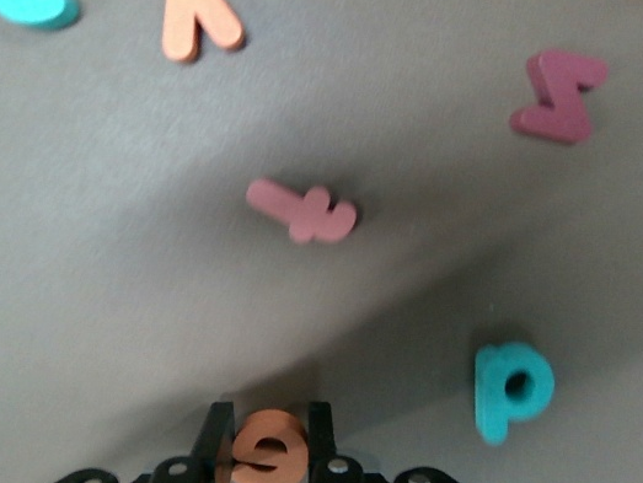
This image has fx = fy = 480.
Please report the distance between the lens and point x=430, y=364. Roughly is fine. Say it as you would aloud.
one hundred sixty-four millimetres

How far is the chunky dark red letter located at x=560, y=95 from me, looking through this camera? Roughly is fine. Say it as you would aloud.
one hundred forty-seven millimetres

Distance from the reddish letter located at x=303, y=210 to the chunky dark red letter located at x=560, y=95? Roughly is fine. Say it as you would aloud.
eighty-five millimetres

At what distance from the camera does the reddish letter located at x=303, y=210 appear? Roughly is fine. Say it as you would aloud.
one hundred forty-four millimetres

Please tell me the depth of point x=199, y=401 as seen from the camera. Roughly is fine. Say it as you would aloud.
one hundred fifty-nine millimetres

